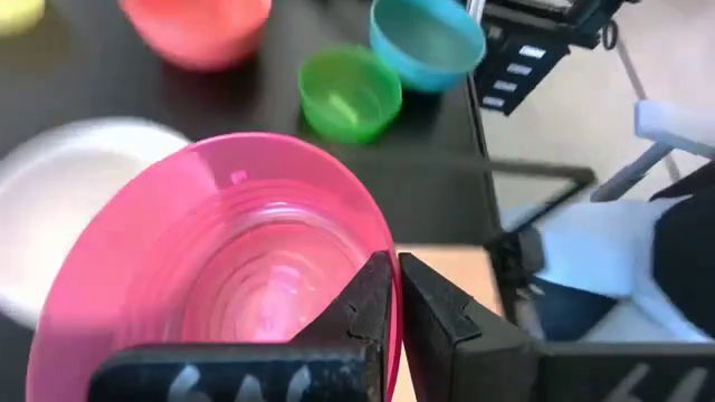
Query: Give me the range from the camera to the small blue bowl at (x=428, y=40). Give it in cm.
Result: Somewhere near 49.5 centimeters.
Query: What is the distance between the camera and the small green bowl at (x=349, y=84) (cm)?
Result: About 45.7 centimeters.
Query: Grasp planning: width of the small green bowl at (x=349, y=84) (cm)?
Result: Close to 11.6 centimeters.
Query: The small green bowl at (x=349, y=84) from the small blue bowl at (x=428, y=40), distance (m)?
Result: 0.136 meters
